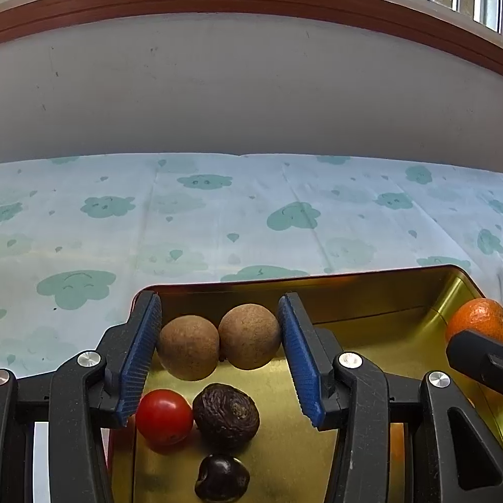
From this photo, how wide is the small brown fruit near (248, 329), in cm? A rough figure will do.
Looks like 2 centimetres.
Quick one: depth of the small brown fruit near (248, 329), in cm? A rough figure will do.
I'd estimate 10 centimetres.
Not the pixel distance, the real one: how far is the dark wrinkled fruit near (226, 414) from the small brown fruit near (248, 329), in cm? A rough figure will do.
I get 6 centimetres.
